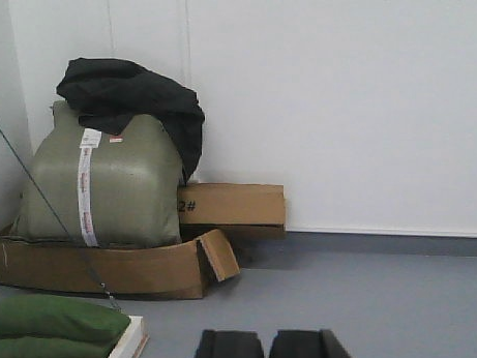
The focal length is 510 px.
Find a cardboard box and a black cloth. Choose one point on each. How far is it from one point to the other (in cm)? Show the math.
Cardboard box: pixel (178, 271), depth ≈ 196.3 cm
Black cloth: pixel (112, 90), depth ≈ 200.7 cm
Offset across the image ≈ 75.2 cm
Depth offset = 200.7 − 196.3 = 4.4 cm
Total distance = √(offset across the image² + depth offset²) = √(75.2² + 4.4²) = 75.3 cm
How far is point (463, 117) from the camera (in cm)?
222.8
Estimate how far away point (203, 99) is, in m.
2.298
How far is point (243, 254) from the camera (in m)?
2.444
